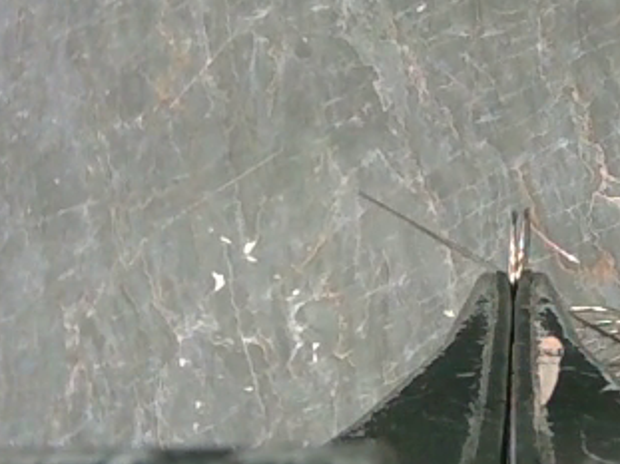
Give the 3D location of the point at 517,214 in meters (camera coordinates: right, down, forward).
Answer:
(0.096, -0.008, 0.396)

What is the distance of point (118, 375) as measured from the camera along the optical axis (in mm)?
514

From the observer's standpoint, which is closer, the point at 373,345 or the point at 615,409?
the point at 615,409

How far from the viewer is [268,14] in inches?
20.60

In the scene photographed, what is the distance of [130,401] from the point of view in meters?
0.50

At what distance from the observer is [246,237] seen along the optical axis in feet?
1.60

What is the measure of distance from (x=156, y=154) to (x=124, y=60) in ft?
0.26

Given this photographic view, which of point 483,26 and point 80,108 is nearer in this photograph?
point 483,26

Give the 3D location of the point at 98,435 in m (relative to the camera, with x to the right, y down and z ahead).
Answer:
(-0.109, 0.109, 0.511)

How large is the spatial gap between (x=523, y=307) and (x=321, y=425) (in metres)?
0.32

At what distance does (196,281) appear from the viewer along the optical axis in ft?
1.64

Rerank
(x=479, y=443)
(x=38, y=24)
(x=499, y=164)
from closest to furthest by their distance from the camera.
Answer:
(x=479, y=443), (x=499, y=164), (x=38, y=24)

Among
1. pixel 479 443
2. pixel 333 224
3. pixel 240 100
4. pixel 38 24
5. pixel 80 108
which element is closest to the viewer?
pixel 479 443

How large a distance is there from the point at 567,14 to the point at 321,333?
20.0cm

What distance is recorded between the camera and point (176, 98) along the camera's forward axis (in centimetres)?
54.8

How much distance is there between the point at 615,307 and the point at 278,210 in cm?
19.6

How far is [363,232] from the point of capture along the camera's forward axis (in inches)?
17.51

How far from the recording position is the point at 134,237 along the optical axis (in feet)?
1.76

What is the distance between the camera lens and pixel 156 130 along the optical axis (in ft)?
1.80

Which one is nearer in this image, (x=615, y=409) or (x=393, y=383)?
(x=615, y=409)

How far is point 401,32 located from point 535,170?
0.12m

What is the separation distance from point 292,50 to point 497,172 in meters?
0.16

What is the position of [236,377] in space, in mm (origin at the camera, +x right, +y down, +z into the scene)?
(-35, 74, 467)
